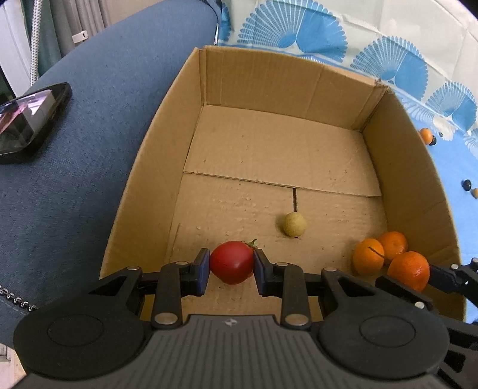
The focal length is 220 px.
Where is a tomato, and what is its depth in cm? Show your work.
Location: (231, 263)
Endpoints: (232, 240), (235, 284)
Size in pixels = sqrt((235 - 232)^2 + (284 - 240)^2) = 44 px
Actual size: about 2.9 cm
Distance from the camera = focal length * actual size / size in pixels = 220 * 2.9 / 44 = 14.5 cm
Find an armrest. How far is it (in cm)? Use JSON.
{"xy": [89, 119], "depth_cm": 14.9}
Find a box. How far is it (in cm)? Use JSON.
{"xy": [269, 87], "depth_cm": 28.3}
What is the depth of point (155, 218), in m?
0.182
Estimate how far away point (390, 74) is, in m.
0.425
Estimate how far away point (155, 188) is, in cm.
17.8
